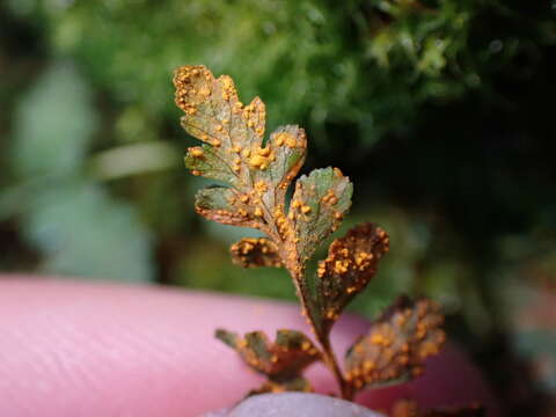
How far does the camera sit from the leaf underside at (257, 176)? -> 7.1 cm
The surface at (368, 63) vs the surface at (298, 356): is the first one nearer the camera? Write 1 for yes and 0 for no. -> 0
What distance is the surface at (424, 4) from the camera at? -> 9.2 cm
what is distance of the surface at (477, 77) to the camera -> 9.7 cm
